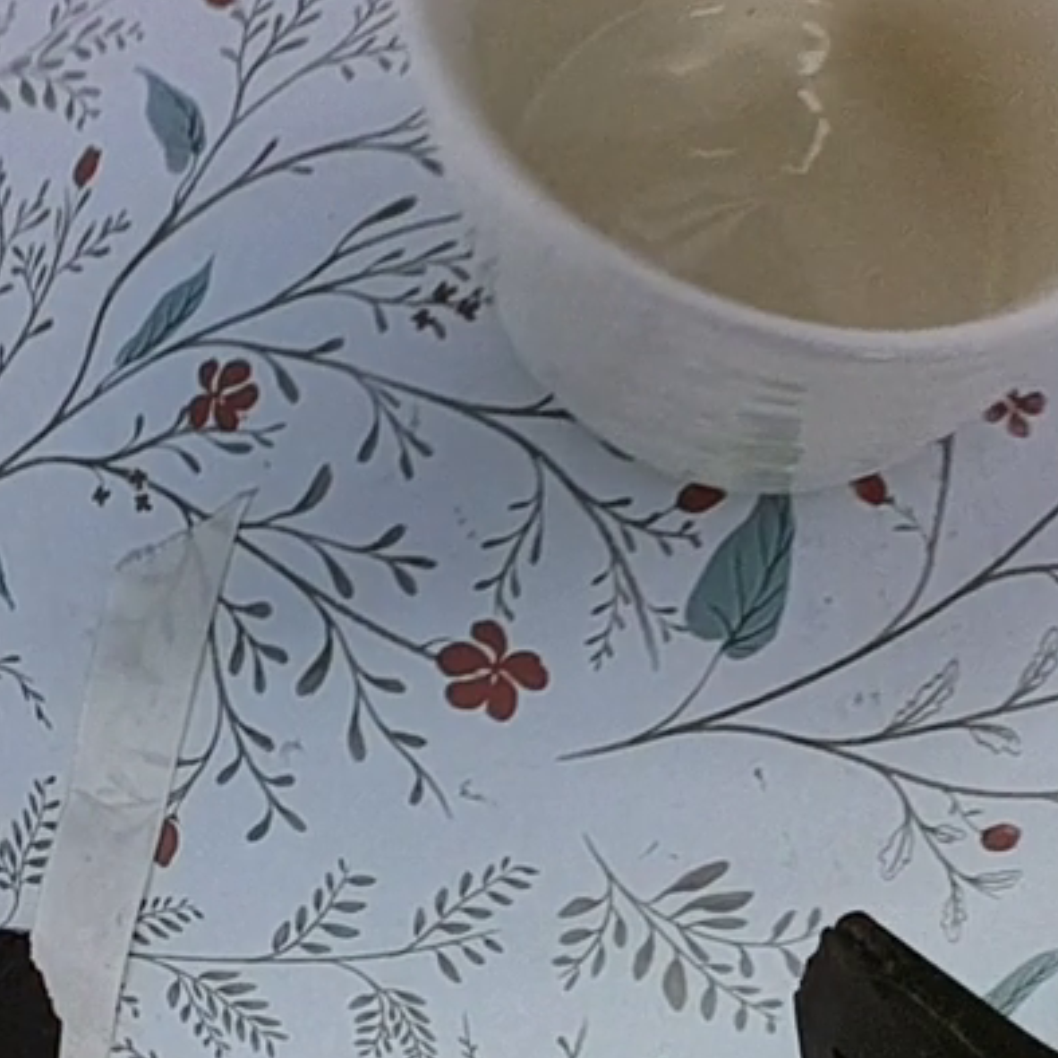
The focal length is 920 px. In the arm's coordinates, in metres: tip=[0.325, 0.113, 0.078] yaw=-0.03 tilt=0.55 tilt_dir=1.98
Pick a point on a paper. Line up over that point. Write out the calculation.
Paper: pixel (162, 597)
Going straight down, the gripper lands at: (522, 821)
Gap right in the image ~ -0.071 m
Gap up in the image ~ 0.042 m
Image right, in the arm's axes = (cos(yaw), sin(yaw)) = (cos(-0.03), sin(-0.03)) = (1.000, -0.030)
Image up, in the arm's axes = (-sin(yaw), cos(yaw)) = (0.030, 1.000)
Move = gap right * image right + gap up * image up = -0.071 * (1.000, -0.030) + 0.042 * (0.030, 1.000) = (-0.070, 0.044) m
New position = tip + move = (0.325, 0.113) + (-0.070, 0.044) = (0.255, 0.157) m
Distance to move = sqrt((-0.070)**2 + 0.044**2) = 0.083 m
Lined up to begin with (within 0.02 m)? 0.083 >= 0.02, so no
